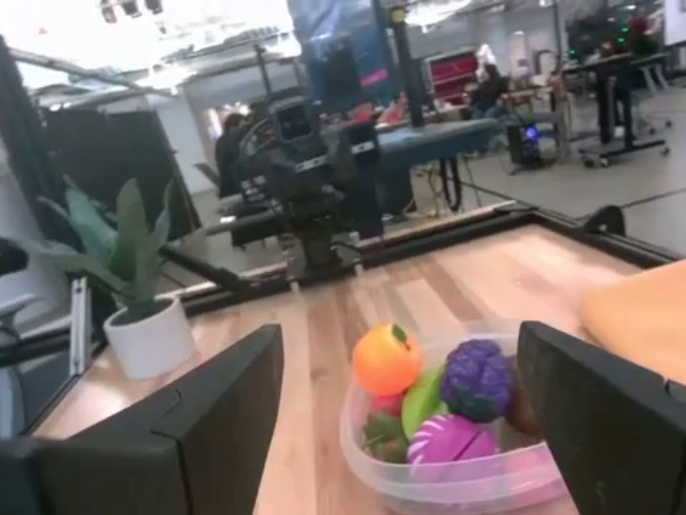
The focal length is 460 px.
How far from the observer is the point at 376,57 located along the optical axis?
1.067m

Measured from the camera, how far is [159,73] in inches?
181.89

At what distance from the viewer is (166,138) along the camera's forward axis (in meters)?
4.777

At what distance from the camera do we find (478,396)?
0.951ft

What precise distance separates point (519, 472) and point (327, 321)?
0.377 metres

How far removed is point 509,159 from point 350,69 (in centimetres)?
464.5

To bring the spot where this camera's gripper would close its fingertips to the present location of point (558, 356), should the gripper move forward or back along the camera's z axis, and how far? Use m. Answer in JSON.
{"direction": "back", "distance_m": 0.023}

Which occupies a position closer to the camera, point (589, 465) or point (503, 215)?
point (589, 465)

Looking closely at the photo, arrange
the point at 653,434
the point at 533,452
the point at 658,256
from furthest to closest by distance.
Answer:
the point at 658,256 > the point at 533,452 > the point at 653,434

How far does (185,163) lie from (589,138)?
4258 millimetres

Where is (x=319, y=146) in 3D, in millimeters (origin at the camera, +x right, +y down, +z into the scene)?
(-29, -140, 589)

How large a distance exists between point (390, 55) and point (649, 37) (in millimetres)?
4618

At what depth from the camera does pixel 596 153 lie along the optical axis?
4.434 m

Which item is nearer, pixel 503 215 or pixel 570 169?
pixel 503 215

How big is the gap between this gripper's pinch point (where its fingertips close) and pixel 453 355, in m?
0.221

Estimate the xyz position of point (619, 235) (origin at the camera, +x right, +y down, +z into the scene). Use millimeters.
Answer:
(373, -30, 611)

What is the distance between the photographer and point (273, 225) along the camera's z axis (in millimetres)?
1131

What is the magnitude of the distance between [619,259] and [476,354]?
1.221 ft

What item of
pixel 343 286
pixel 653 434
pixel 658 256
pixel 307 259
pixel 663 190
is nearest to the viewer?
pixel 653 434

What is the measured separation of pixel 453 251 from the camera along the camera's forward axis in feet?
2.485

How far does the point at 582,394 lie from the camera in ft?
0.257

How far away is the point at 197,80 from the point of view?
15.220 feet

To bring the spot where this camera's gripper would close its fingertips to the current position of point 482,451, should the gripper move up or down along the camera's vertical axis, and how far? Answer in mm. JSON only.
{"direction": "down", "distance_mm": 96}

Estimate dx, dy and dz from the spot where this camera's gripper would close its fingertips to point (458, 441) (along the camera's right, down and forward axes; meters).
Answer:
(0.055, 0.091, 0.166)

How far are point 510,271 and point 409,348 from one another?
0.318m

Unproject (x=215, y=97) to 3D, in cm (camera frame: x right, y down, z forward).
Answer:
(-127.2, -159.2, 468.8)

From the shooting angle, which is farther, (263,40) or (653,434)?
(263,40)
